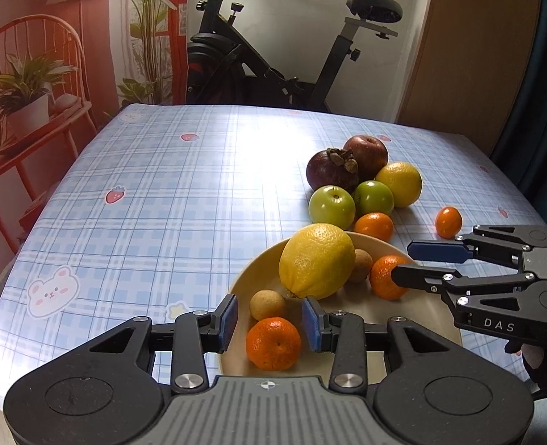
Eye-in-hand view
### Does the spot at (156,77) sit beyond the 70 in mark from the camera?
no

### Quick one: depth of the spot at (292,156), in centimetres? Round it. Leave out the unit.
38

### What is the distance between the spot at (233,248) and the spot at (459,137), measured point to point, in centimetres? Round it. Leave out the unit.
70

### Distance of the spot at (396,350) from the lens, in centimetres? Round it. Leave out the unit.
7

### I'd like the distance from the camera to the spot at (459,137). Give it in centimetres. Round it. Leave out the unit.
59

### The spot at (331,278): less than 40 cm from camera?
yes

